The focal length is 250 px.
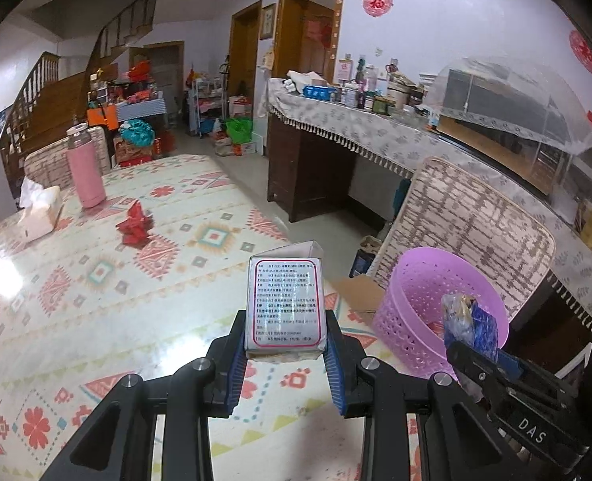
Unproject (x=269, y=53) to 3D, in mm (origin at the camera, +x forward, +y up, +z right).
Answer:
(2137, 2107, -263)

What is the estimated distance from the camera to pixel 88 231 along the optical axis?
33.2 cm

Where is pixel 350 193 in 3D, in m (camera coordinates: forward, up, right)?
(1.935, 0.387, 0.442)

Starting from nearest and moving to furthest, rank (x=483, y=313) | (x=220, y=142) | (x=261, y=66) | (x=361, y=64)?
(x=483, y=313), (x=361, y=64), (x=261, y=66), (x=220, y=142)

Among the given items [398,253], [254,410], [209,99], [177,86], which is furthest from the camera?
[177,86]

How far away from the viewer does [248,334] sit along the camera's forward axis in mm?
93

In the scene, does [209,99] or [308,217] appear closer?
[308,217]

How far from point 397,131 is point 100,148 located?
117.3cm

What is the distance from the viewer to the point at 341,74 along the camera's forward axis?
5.131 feet

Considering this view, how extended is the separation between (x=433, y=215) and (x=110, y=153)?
275.4cm

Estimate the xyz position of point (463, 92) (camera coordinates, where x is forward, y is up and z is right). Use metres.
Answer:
(0.596, 0.531, 0.595)

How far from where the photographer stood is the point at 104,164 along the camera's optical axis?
27.84 inches

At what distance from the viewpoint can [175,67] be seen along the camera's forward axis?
3.404 metres

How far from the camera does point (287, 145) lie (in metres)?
1.522

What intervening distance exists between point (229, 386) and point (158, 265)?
0.281 meters

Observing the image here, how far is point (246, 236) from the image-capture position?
0.363 meters

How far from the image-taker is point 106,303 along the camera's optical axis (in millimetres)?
229

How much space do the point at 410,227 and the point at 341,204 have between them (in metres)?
1.416

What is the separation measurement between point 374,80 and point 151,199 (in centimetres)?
113.1

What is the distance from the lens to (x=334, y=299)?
28.4cm

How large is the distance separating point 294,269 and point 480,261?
1.772 feet

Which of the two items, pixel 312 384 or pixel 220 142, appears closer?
pixel 312 384

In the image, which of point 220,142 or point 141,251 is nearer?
point 141,251
